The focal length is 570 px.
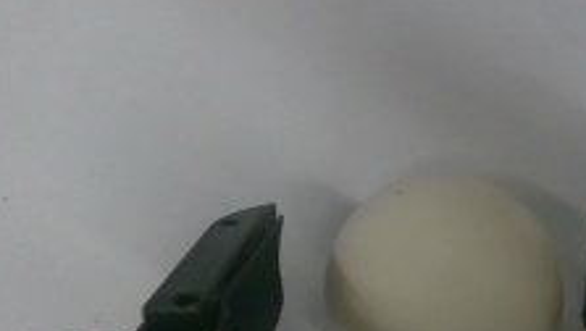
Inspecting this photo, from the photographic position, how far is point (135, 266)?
0.415ft

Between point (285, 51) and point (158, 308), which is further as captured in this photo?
point (285, 51)

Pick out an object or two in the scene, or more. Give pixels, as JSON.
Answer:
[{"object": "small cream-white ball", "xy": [445, 292]}]

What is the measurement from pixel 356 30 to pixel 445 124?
2.9cm

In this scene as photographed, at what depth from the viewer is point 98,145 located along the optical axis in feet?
0.438

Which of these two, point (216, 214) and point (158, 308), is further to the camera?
point (216, 214)

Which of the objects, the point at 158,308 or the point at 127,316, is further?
the point at 127,316

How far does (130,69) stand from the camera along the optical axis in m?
0.136

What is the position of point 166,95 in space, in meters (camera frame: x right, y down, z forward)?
(-0.027, -0.015, 0.133)

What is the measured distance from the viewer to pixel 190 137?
130 millimetres

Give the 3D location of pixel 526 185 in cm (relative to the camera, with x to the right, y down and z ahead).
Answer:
(4.9, 0.4, 11.5)

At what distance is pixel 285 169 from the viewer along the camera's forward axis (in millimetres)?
125

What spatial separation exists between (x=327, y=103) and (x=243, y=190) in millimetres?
26

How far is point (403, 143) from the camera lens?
4.78 inches

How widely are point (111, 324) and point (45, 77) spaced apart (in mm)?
57

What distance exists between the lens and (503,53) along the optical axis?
12.2 centimetres

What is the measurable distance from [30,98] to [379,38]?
0.259 ft

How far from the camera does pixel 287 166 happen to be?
0.125 metres
